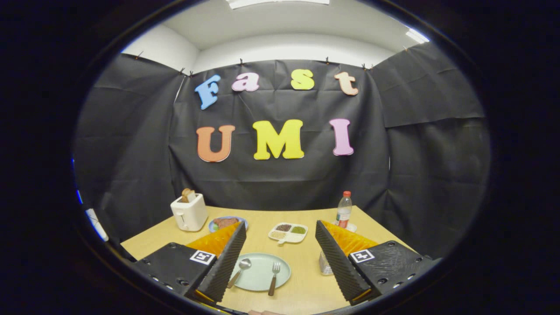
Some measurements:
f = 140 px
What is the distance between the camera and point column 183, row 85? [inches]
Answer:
33.0 inches.
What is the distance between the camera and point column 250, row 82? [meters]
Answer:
0.956 meters.
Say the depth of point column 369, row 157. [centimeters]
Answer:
94.0 centimeters.
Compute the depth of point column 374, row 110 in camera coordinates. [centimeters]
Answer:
92.1 centimeters.
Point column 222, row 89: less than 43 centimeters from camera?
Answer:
No.
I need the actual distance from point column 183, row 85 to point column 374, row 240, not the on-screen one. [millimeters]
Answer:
1793 millimeters.
